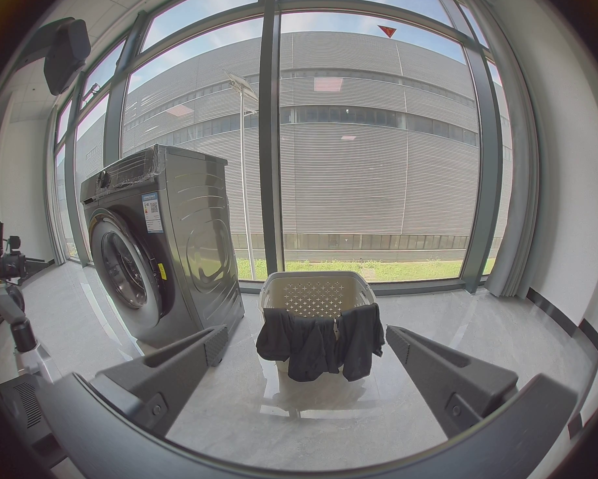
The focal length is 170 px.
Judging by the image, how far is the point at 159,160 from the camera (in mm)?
335

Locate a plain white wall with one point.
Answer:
[576,187]

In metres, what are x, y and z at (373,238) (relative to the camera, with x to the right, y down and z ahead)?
(0.456, -0.006, 0.988)

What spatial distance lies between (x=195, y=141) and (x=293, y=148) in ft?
2.090

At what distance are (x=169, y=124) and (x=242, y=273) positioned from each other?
118.3 cm

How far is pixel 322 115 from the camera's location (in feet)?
2.593

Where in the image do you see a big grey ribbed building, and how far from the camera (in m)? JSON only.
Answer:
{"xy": [381, 174], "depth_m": 0.867}

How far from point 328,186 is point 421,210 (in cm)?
61.1

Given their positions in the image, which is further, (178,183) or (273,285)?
(273,285)

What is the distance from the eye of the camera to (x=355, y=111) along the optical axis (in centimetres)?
76.7

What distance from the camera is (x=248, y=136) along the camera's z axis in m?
0.863

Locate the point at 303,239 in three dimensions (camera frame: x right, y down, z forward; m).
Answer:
(0.029, -0.001, 1.025)

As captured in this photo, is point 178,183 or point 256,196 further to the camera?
point 256,196

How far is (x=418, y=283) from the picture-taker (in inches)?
40.72

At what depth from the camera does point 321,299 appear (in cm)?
71.4

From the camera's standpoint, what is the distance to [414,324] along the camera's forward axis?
0.747 metres

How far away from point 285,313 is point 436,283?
118.4 cm

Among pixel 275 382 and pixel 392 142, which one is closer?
pixel 275 382

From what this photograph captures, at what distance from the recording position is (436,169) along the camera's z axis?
81.7 centimetres
